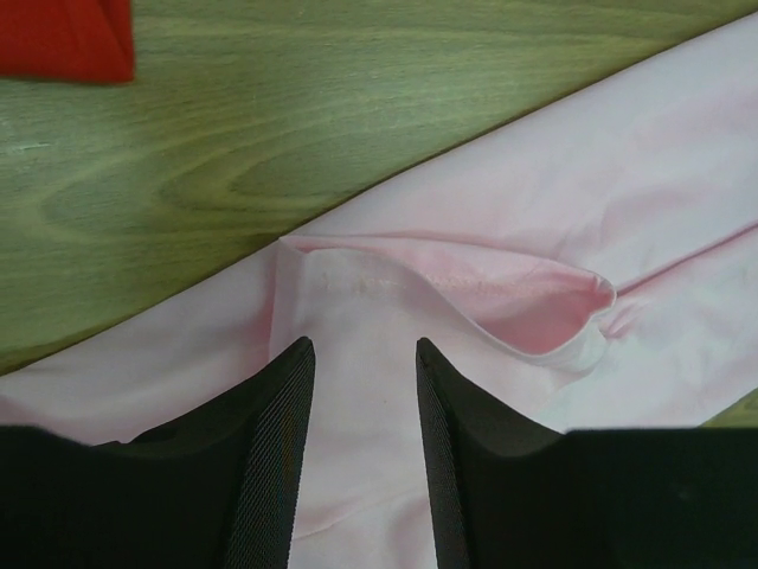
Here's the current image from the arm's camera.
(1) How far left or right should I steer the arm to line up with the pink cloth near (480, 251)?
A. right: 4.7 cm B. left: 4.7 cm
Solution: A
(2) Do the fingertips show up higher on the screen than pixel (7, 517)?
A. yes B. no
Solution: A
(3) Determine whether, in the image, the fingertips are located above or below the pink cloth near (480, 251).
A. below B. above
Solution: A
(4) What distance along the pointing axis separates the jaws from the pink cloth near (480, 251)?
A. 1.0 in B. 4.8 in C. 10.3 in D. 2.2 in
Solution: D
